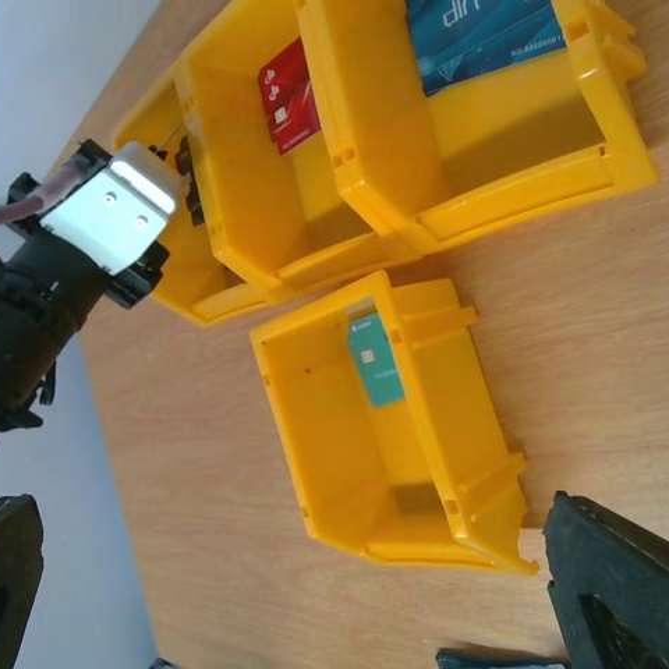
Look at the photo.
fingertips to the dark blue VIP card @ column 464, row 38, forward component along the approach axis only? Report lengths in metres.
0.27 meters in the pointing direction.
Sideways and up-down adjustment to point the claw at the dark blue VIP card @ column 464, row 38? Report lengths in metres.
It needs 0.09 meters to the right and 0.09 meters up.
